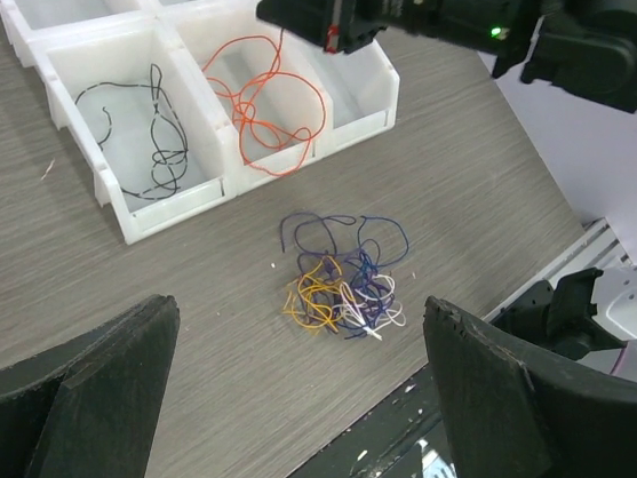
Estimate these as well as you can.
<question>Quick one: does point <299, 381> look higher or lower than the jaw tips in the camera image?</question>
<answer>Lower</answer>
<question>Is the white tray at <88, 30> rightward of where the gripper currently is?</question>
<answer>No</answer>
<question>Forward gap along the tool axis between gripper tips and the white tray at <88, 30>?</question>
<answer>32.9 cm</answer>
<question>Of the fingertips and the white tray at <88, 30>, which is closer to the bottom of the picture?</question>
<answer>The fingertips</answer>
